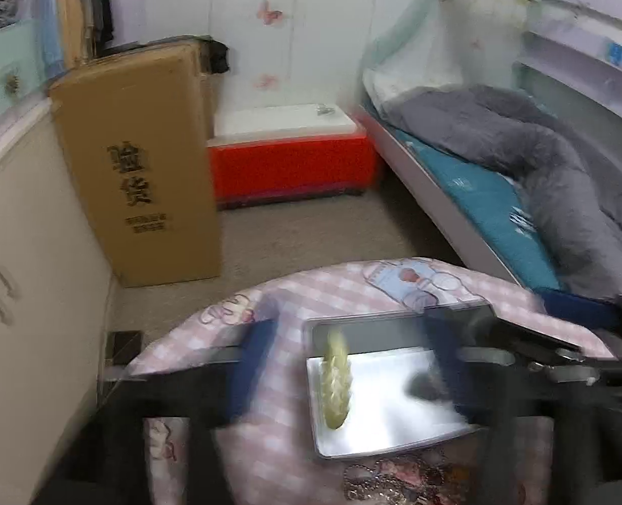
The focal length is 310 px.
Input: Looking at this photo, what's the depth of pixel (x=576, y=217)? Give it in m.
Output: Pixel (x=576, y=217) lies at roughly 0.602 m from the camera.
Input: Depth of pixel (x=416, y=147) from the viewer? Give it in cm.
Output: From the lens, pixel (x=416, y=147) is about 114.1 cm away.
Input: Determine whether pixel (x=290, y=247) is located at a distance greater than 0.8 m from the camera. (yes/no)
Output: Yes.
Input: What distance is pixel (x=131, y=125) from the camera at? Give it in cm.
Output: In camera coordinates, pixel (x=131, y=125) has a depth of 71.6 cm.
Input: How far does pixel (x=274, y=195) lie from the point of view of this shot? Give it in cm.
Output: The range from the camera to pixel (x=274, y=195) is 145.5 cm.
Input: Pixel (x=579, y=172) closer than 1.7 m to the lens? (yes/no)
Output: Yes.
